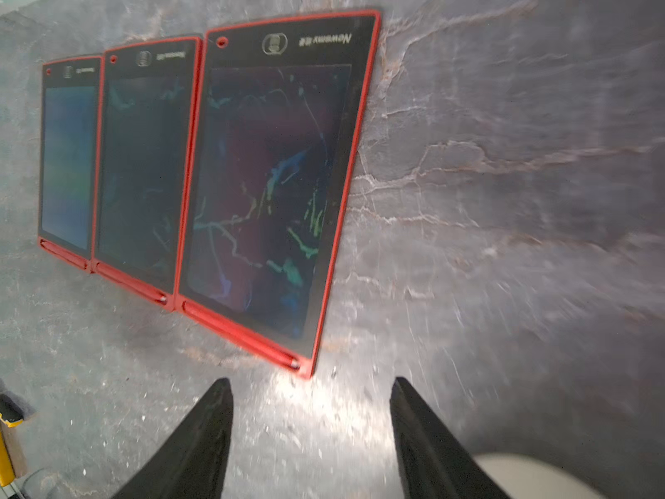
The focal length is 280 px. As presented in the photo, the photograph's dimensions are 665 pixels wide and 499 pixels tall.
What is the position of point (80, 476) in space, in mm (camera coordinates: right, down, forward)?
(-320, 269, 338)

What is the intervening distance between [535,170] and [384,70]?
95 millimetres

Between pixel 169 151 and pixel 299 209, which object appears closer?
pixel 299 209

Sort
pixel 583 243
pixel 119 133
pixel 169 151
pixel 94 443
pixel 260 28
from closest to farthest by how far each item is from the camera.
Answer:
pixel 583 243, pixel 260 28, pixel 169 151, pixel 119 133, pixel 94 443

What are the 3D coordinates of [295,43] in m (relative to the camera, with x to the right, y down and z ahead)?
(-0.026, -0.131, 0.185)

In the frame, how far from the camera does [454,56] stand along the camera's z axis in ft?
0.496

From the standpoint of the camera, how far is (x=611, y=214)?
0.434 feet

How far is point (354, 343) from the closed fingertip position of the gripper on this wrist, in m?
0.090

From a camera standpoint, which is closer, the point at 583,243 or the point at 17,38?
the point at 583,243

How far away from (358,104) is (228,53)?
0.391 feet

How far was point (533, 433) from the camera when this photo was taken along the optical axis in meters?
0.149

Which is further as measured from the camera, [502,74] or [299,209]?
[299,209]

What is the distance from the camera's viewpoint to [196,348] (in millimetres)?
241

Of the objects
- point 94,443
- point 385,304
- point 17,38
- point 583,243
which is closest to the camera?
point 583,243

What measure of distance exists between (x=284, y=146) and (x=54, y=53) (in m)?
0.375

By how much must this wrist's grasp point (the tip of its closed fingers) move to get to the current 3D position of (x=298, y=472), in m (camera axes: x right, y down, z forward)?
(-0.019, 0.103, 0.110)

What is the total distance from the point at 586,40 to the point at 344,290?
163 mm

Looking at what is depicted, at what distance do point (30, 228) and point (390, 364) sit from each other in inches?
20.27

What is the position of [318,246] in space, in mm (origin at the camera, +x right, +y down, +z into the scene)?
(-10, -2, 188)

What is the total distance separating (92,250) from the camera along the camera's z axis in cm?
29.8

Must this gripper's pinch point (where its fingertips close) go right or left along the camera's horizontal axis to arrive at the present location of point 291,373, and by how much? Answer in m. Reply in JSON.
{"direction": "left", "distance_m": 0.024}

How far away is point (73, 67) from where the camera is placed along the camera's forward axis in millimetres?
296

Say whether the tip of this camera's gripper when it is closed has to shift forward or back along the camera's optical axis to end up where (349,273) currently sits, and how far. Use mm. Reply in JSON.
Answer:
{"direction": "forward", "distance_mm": 86}

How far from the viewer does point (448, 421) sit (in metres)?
0.164

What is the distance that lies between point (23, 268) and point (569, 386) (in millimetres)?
624

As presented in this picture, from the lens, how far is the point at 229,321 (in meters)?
0.224

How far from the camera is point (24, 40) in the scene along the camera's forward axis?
35.2cm
